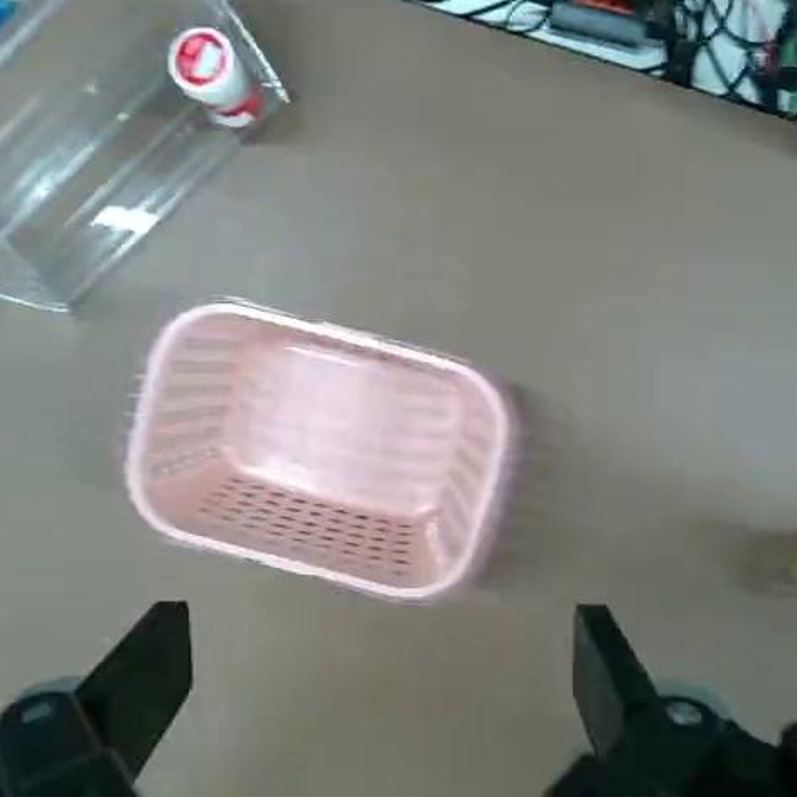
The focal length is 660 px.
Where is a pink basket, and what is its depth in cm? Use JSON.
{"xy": [334, 452], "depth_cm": 68.0}
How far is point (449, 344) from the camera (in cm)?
67.6
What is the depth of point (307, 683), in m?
0.705
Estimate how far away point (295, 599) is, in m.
0.699
